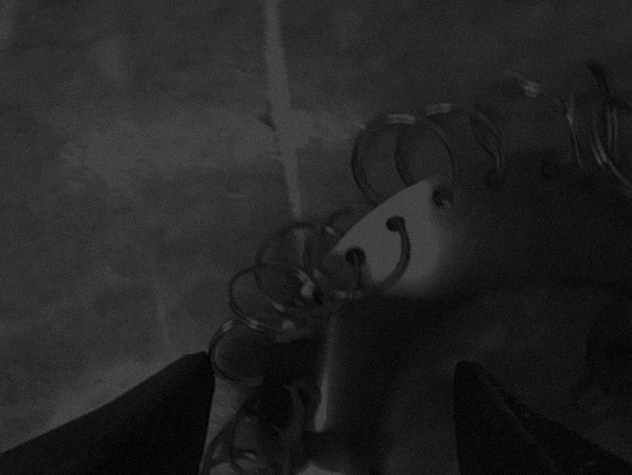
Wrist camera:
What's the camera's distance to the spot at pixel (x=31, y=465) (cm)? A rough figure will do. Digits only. 8
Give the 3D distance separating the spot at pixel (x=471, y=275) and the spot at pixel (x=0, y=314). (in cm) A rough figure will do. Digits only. 12
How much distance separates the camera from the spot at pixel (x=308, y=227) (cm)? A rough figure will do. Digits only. 15
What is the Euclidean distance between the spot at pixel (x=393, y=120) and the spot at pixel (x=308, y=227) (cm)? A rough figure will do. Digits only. 3
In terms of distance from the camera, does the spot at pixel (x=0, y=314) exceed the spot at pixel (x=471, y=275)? yes
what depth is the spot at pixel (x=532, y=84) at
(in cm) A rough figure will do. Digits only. 14
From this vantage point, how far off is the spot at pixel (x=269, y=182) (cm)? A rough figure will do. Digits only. 15
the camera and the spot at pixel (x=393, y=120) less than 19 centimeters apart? yes
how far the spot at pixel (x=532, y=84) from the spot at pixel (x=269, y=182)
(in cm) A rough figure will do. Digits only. 6
